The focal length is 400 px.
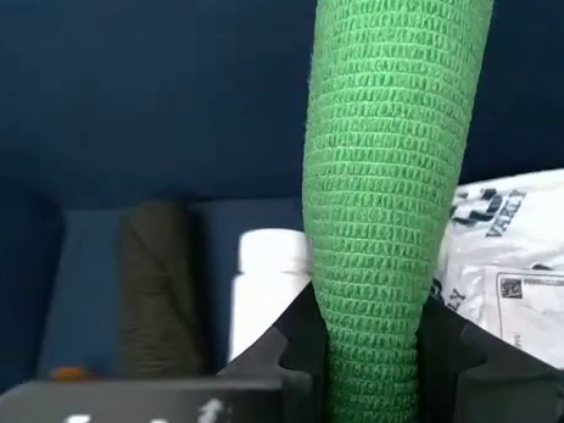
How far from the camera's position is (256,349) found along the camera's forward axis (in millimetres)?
65

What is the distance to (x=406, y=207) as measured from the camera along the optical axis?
72mm

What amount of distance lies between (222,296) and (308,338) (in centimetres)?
13.4

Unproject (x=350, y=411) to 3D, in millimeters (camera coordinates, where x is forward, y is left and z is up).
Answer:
(73, -13, -38)

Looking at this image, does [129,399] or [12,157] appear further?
[12,157]

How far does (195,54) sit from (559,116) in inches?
5.16

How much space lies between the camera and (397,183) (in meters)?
0.072

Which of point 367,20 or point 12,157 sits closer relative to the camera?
point 367,20

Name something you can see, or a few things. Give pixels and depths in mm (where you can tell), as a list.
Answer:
- dark olive roll (155,298): 189 mm
- white bottle (271,287)
- green wrap roll (392,202): 72 mm

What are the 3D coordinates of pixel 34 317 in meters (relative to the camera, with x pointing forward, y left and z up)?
(0.219, 0.131, -0.056)

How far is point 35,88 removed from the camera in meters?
0.139

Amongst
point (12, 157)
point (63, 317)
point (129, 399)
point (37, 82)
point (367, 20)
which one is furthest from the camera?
point (63, 317)

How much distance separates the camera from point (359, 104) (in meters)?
0.073

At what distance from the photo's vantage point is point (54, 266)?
229mm

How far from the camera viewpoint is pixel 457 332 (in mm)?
67

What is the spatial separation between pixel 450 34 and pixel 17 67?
0.422ft

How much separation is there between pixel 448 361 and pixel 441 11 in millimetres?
61

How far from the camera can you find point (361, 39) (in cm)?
7.3
